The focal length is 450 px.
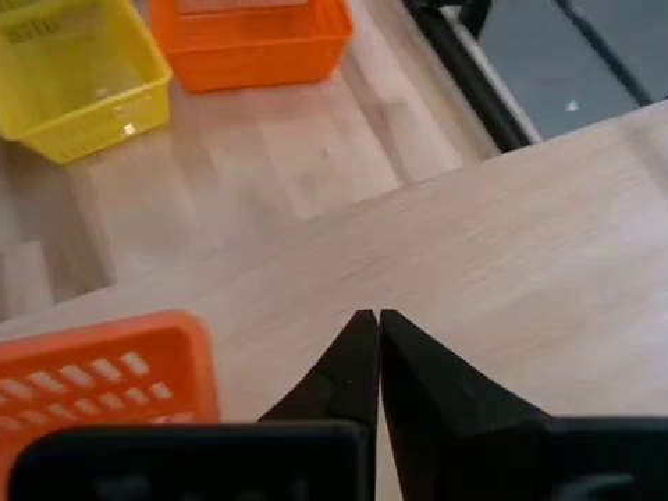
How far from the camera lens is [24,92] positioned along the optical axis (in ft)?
1.15

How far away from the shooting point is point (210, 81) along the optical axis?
36.4 cm

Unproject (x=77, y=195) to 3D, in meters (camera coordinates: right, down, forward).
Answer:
(-0.186, -0.040, 0.329)

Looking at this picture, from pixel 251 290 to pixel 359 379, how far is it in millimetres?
98

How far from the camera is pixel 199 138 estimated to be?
0.36m

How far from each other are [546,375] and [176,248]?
0.823ft

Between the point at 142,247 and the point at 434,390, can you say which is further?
the point at 142,247

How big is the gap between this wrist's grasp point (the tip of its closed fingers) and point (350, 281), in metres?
0.06

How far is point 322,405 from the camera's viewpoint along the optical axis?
62 millimetres

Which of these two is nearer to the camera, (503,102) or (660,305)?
(660,305)

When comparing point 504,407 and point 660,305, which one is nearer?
point 504,407

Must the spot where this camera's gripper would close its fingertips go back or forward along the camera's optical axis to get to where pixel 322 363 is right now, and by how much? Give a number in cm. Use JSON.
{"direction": "back", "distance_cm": 3.3}

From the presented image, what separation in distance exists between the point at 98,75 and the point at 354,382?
1.302 ft

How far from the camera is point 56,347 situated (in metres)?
0.10

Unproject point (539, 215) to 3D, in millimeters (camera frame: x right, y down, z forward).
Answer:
(84, -15, 184)

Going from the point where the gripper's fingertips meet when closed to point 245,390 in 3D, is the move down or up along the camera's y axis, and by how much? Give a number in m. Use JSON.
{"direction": "down", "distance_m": 0.027}

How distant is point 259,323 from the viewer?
157 mm

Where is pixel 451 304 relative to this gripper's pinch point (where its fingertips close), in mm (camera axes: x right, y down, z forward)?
(31, 1, 57)

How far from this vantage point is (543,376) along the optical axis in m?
0.16

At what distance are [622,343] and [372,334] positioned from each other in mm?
127

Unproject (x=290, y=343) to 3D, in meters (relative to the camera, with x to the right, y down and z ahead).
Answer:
(-0.015, 0.032, 0.156)

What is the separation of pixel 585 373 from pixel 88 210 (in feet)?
1.05

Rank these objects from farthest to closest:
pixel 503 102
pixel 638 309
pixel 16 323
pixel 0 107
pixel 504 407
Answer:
1. pixel 503 102
2. pixel 0 107
3. pixel 638 309
4. pixel 16 323
5. pixel 504 407

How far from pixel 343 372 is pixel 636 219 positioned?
0.17 metres

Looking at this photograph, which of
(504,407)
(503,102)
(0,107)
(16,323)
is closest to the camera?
(504,407)

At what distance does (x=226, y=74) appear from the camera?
36.1cm

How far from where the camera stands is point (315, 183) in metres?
0.35
